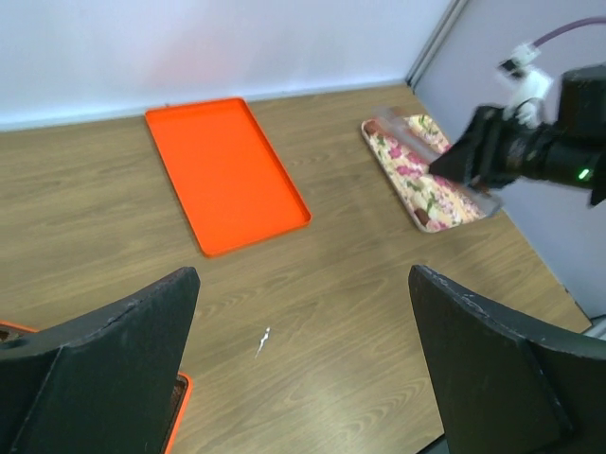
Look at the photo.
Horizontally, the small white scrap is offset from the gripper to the left.
